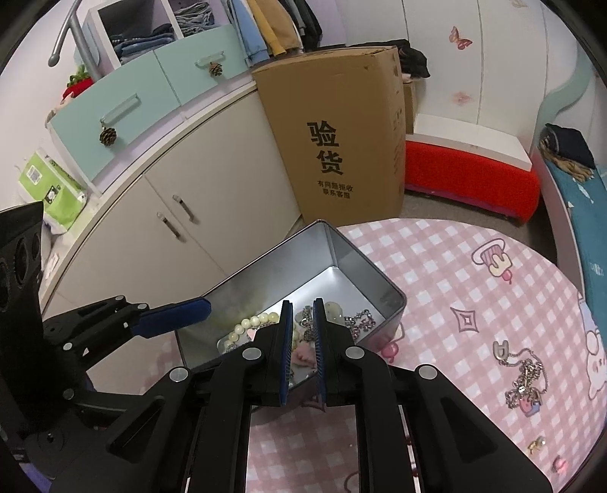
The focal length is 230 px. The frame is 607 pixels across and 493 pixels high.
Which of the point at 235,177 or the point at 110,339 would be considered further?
the point at 235,177

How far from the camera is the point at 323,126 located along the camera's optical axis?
2.245ft

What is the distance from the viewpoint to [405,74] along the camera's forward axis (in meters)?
0.706

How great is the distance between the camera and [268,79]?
1.980 feet

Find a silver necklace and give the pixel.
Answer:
[524, 376]

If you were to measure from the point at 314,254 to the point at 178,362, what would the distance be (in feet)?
0.586

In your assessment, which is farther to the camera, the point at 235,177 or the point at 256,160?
the point at 256,160

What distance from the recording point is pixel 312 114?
0.662 metres

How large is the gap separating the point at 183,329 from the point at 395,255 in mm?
199

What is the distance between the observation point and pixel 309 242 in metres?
0.185

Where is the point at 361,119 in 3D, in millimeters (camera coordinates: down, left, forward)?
(-397, -184, 601)

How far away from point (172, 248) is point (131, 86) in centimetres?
51.2

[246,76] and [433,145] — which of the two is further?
[433,145]

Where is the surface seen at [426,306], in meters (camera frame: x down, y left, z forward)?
(0.046, -0.109, 0.177)

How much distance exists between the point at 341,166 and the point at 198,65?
63.3 cm

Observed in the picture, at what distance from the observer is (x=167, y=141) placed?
51.0cm

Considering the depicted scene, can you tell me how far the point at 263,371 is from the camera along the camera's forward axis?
0.238 ft

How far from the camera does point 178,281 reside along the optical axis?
0.656 metres
